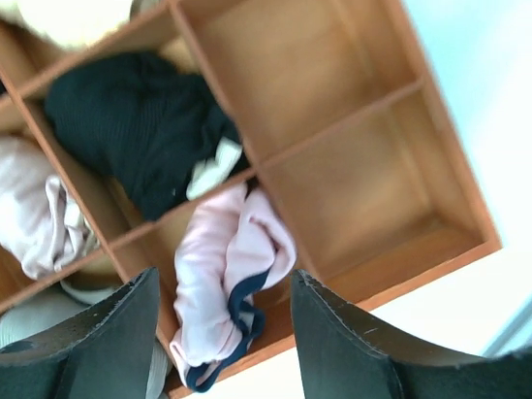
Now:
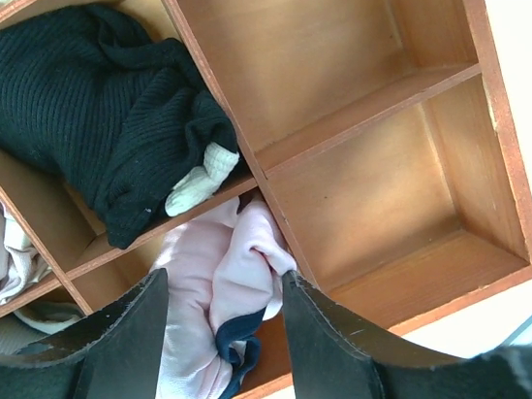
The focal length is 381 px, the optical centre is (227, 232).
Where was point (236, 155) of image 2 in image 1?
[240, 148]
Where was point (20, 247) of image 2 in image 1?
[75, 225]
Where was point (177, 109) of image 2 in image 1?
[196, 116]
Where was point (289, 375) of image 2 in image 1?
[291, 339]
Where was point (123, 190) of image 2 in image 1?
[155, 177]
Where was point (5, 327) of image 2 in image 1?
[57, 297]
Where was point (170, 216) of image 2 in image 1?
[190, 199]
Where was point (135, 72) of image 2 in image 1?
[166, 94]
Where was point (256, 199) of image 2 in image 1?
[257, 187]
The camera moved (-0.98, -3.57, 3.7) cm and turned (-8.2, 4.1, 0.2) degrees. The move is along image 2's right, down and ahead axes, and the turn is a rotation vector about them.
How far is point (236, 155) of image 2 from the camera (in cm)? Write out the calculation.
In image 1: (240, 148)
Lens distortion: small
With the camera's turn undone = (240, 148) rotated by (8.2, -4.1, -0.2) degrees = (212, 89)
Shift in y = 89 - 155 = -66 px
Pixels from centre = 89 - 232 = -143 px
Depth = (focal length * move down - pixels from centre * move ahead) / shift = (381 * (-3.57) - (-143) * 3.7) / (-66) = (-1360.17 - (-529.1)) / (-66) = -831.07 / (-66) = 12.6 cm
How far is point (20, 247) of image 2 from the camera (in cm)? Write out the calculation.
In image 1: (75, 225)
Lens distortion: small
With the camera's turn undone = (75, 225) rotated by (8.2, -4.1, -0.2) degrees = (40, 169)
Shift in y = 169 - 247 = -78 px
Pixels from centre = 169 - 232 = -63 px
Depth = (focal length * move down - pixels from centre * move ahead) / shift = (381 * (-3.57) - (-63) * 3.7) / (-78) = (-1360.17 - (-233.1)) / (-78) = -1127.07 / (-78) = 14.4 cm
